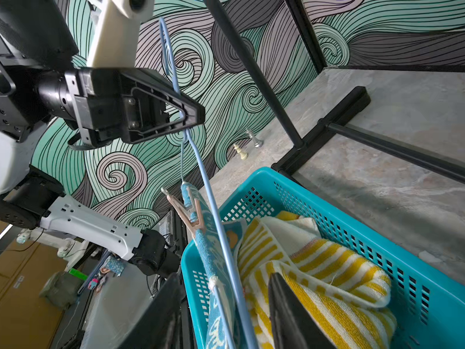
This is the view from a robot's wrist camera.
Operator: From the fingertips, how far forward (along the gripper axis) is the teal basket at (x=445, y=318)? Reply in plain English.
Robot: In the gripper's forward direction, the gap from the tips to the teal basket at (x=445, y=318) measures 0.043m.
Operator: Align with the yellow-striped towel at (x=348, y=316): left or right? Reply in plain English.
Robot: With respect to the fingers, the yellow-striped towel at (x=348, y=316) is located on the right.
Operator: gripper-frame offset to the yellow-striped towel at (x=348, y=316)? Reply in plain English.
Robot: The hand-frame displacement from the fingertips to the yellow-striped towel at (x=348, y=316) is 0.118m to the right, 0.107m down and 0.046m forward.
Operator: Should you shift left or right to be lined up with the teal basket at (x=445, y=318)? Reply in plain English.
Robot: Relative to my fingers, the teal basket at (x=445, y=318) is on my right.
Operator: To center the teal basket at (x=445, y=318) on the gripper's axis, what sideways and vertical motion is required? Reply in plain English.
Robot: The sideways and vertical offset from the gripper's axis to the teal basket at (x=445, y=318) is 0.203m to the right and 0.102m down.
